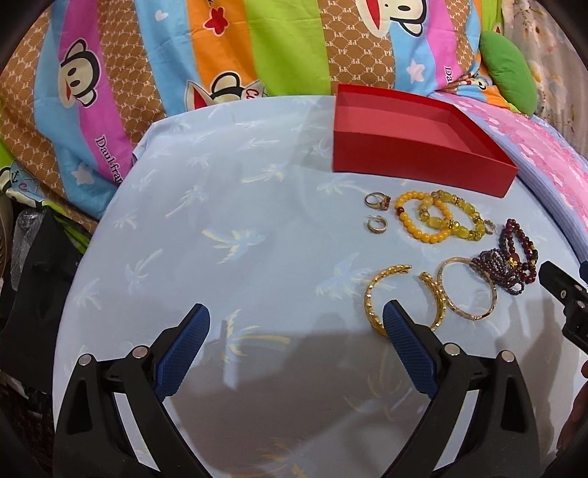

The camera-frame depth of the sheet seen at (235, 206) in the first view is 22 cm.
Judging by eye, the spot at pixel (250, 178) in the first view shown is 25 cm from the camera.
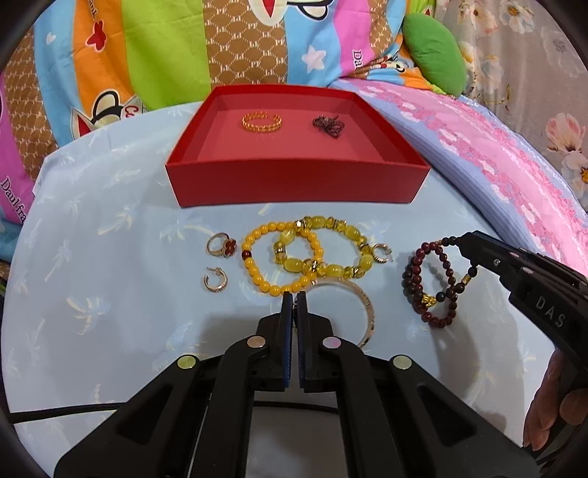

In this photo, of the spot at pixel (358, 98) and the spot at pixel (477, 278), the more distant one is the spot at pixel (358, 98).
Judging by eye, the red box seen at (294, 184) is 19 cm from the camera.
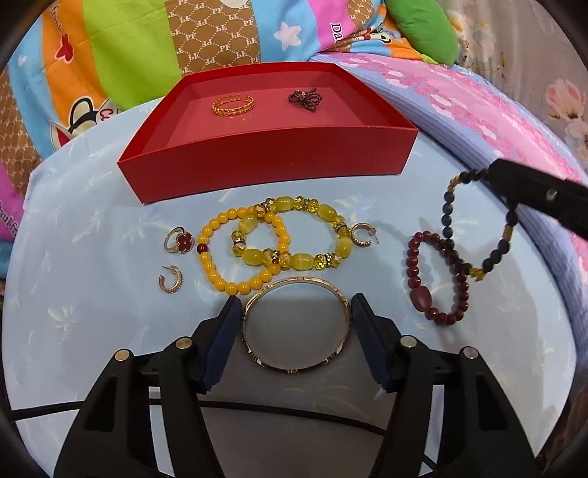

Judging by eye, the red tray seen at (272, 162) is 16 cm from the camera.
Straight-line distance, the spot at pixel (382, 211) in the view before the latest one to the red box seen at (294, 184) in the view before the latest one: 9 cm.
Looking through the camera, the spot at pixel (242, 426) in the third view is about 9 cm away.
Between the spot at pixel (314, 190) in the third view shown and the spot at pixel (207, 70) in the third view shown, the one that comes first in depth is the spot at pixel (314, 190) in the third view shown.
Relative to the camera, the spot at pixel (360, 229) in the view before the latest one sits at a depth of 20 cm.
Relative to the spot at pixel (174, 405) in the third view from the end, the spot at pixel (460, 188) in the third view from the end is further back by 11 cm.
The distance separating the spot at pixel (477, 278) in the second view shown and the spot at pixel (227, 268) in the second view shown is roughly 24 cm.
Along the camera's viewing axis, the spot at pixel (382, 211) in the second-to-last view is 21 cm out.
